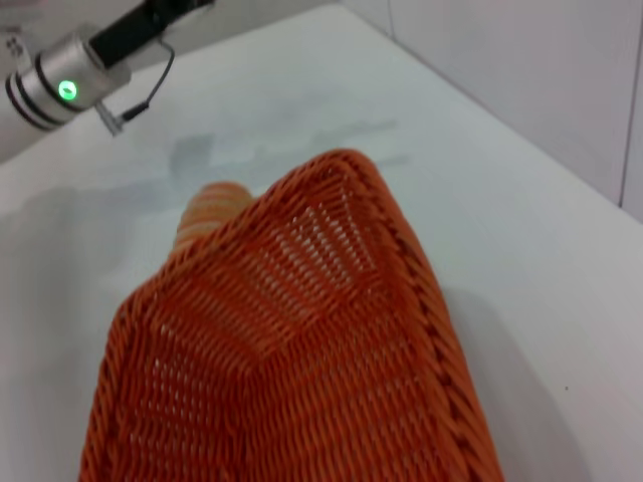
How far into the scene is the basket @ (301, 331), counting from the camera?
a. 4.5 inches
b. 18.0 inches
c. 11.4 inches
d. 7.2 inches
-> b.
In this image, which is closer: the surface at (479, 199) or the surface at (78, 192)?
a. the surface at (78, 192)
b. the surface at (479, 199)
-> b.
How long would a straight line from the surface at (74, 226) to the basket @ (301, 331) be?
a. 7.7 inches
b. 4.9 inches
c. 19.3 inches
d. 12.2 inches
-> d.
